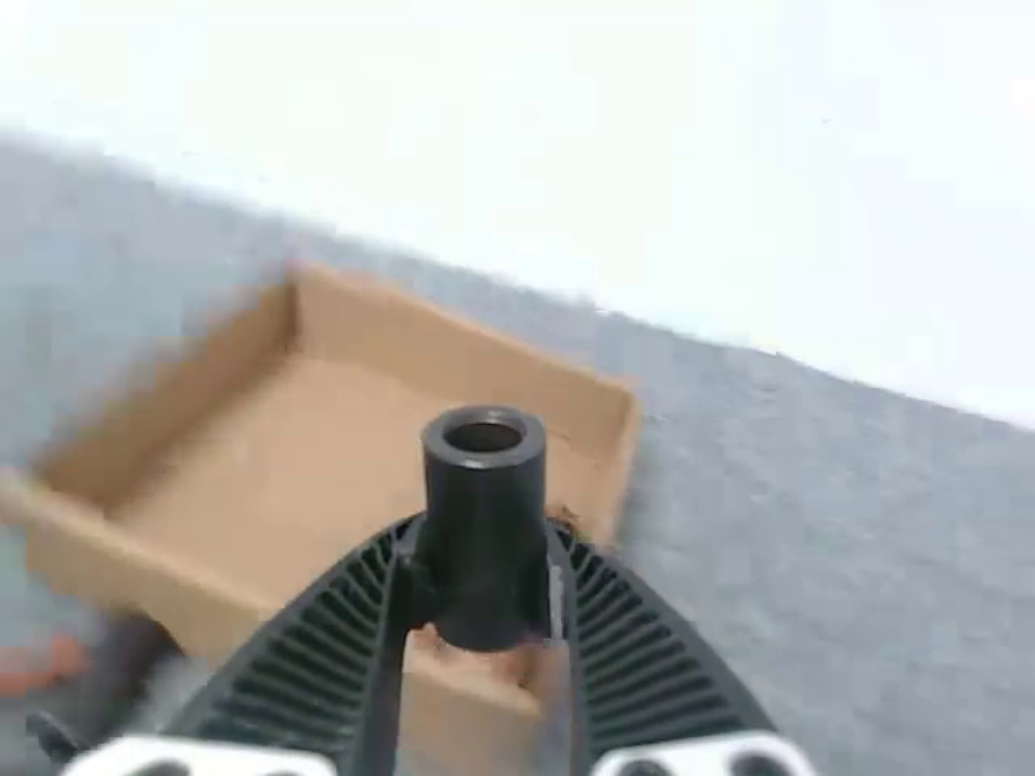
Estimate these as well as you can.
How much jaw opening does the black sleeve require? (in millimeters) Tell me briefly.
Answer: 19 millimetres, roughly.
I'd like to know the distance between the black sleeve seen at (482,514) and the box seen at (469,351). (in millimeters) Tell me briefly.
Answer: Estimated: 204 millimetres.
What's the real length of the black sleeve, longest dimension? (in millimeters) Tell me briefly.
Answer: Somewhere around 38 millimetres.
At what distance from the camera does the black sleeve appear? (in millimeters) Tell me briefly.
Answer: About 104 millimetres.
